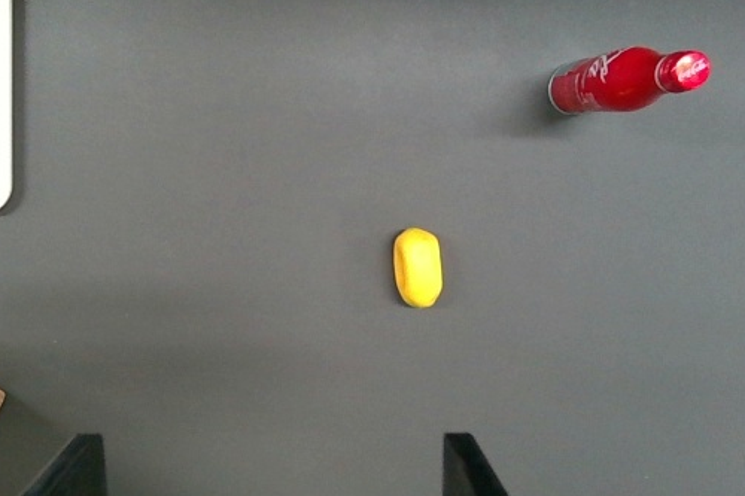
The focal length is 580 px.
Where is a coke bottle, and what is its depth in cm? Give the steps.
Location: (625, 81)
Endpoints: (622, 50), (636, 109)
Apparent size = √((636 − 622)² + (109 − 50)²) = 61 px
True size ≈ 4.9 cm
Depth = focal length × true size ÷ apparent size = 580 × 4.9 ÷ 61 = 46.6 cm
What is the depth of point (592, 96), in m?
0.492
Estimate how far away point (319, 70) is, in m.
0.568
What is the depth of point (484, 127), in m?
0.579
